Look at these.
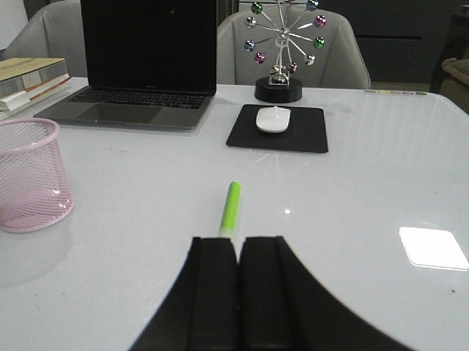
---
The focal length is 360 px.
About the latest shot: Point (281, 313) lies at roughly 8.3 centimeters from the camera.
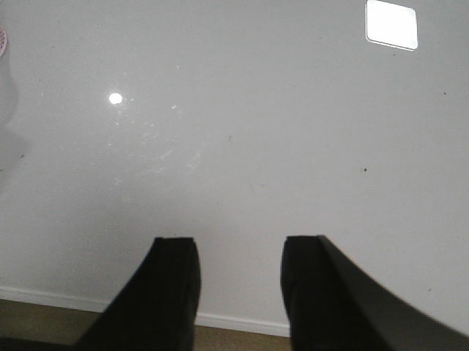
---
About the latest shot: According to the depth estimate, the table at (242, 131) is 38.8 centimeters from the camera.
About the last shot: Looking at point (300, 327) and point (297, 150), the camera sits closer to point (300, 327).
